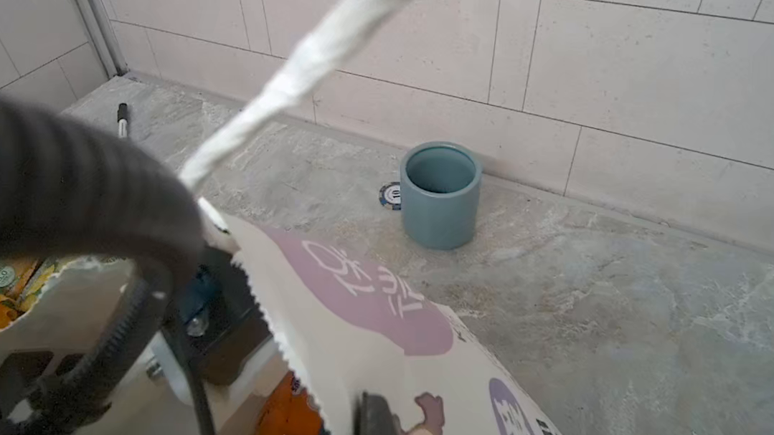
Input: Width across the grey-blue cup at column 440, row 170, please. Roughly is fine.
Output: 7 centimeters
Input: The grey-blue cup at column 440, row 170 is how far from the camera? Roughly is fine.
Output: 49 centimeters
